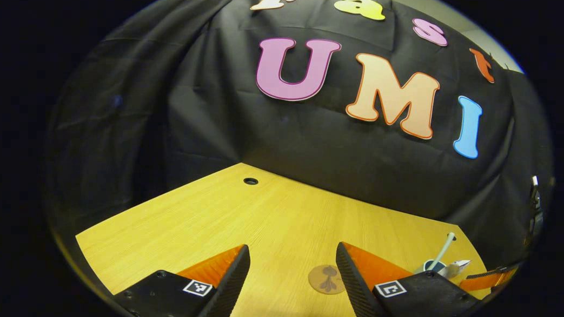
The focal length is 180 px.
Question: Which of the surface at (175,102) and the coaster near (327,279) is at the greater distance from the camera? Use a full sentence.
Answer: Checking the surface at (175,102) against the coaster near (327,279), the farther from the camera turns out to be the surface at (175,102).

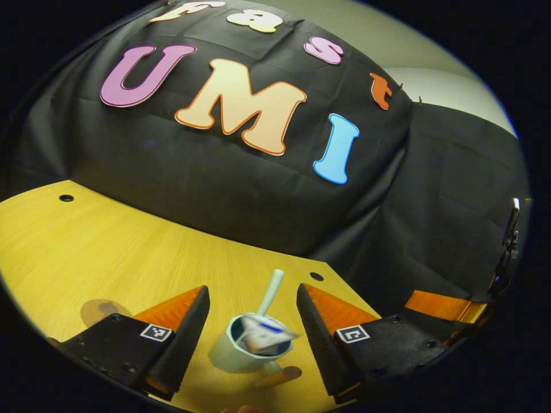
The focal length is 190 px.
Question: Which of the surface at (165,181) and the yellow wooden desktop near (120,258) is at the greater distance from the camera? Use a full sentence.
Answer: Checking the surface at (165,181) against the yellow wooden desktop near (120,258), the farther from the camera turns out to be the surface at (165,181).

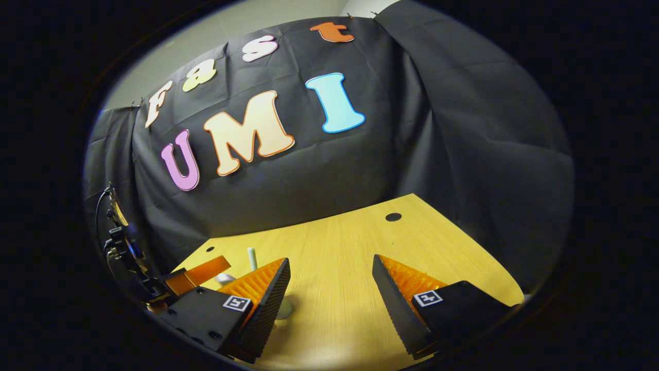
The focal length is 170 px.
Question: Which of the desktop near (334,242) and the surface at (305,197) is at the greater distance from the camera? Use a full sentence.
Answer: Checking the desktop near (334,242) against the surface at (305,197), the farther from the camera turns out to be the surface at (305,197).

